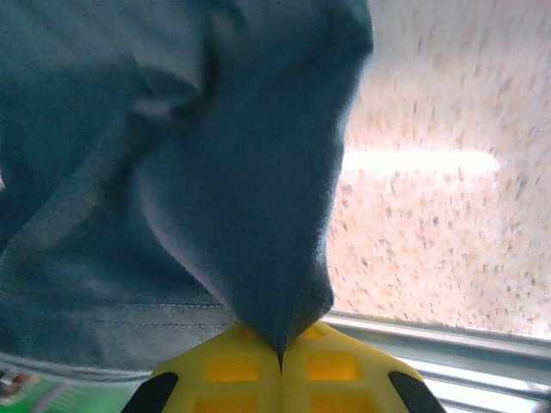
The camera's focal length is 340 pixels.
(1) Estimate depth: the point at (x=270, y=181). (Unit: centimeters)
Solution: About 13.8 cm from the camera.
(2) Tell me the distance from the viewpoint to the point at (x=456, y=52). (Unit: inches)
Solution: Around 5.2 in.
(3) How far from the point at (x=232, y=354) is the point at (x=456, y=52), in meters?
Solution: 0.137 m
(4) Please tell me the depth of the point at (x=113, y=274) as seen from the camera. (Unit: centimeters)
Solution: Depth: 16.3 cm.
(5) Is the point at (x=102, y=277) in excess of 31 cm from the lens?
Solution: Nope
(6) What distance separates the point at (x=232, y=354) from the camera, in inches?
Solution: The point at (x=232, y=354) sits about 2.8 in away.
